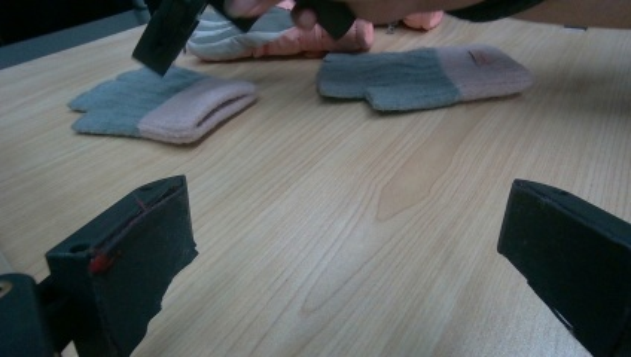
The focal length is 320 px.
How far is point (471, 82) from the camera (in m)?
0.236
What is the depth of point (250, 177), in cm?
19.5
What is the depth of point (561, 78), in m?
0.260
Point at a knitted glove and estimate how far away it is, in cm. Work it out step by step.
Location: (423, 78)
Endpoints: (317, 85), (528, 72)
Size in the image = sqrt((528 - 317)^2 + (85 - 72)^2) = 211 px
Physical size: about 15.7 cm
Depth = focal length * physical size / size in the image = 320 * 15.7 / 211 = 23.8 cm
